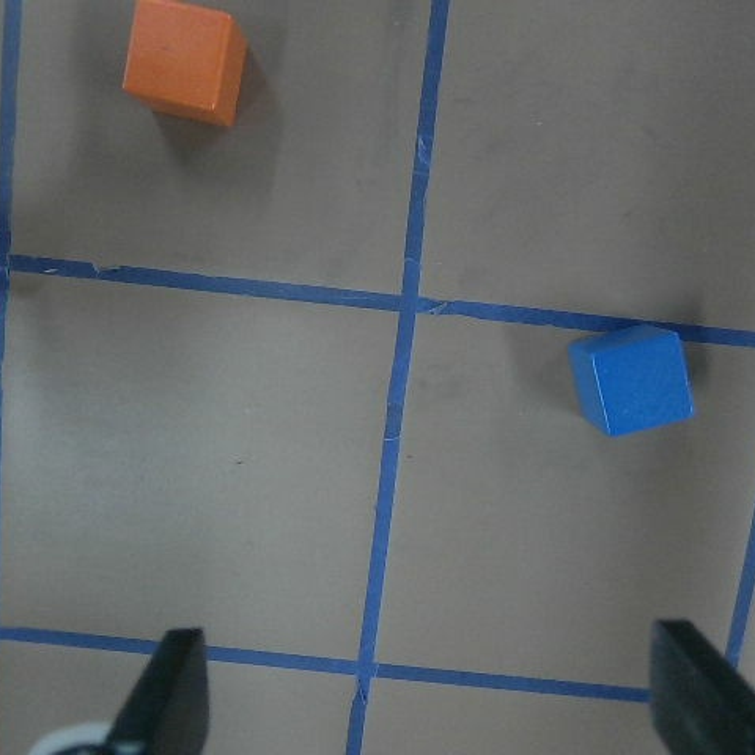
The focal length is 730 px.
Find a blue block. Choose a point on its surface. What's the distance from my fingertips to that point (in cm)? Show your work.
Where the fingertips would meet: pixel (425, 645), depth ≈ 16.0 cm
Blue block: pixel (629, 373), depth ≈ 39.3 cm
Ahead = object depth - fingertip depth = 39.3 - 16.0 = 23.3 cm
Right of the fingertips ≈ 12.6 cm
Down from the fingertips ≈ -5.9 cm
Distance = √(ahead² + right² + down²) = √(23.3² + 12.6² + (-5.9)²) = 27.1 cm
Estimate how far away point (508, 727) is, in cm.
47.9
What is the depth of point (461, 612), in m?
0.467
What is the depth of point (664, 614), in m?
0.468
